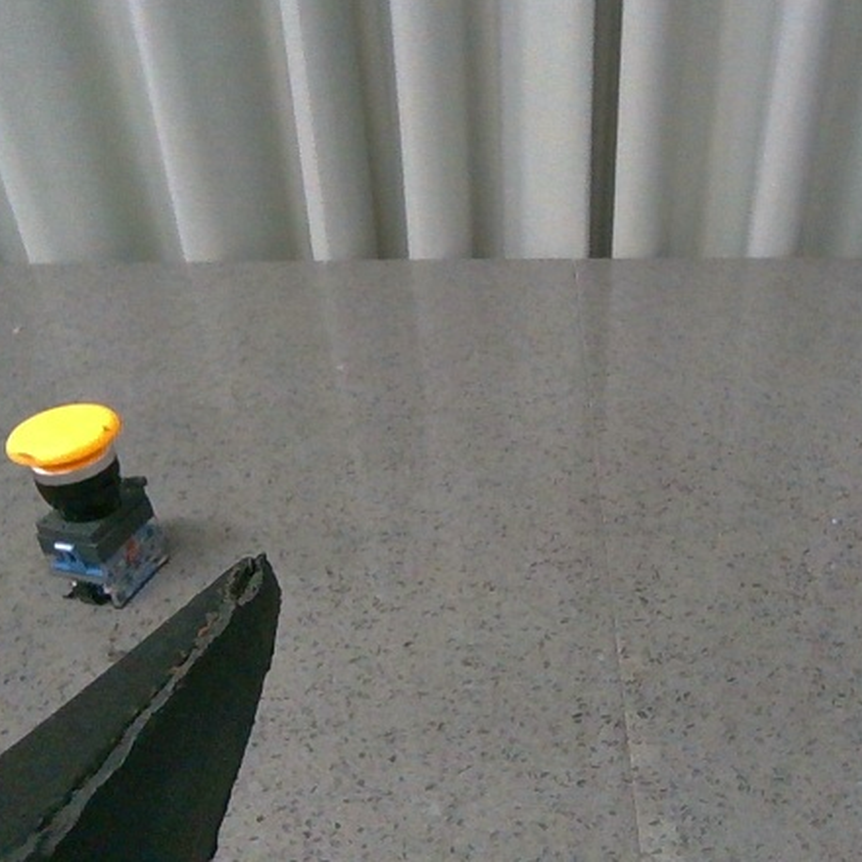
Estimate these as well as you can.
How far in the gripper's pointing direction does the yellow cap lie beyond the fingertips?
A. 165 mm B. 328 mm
A. 165 mm
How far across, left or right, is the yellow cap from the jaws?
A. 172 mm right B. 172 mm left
B. 172 mm left
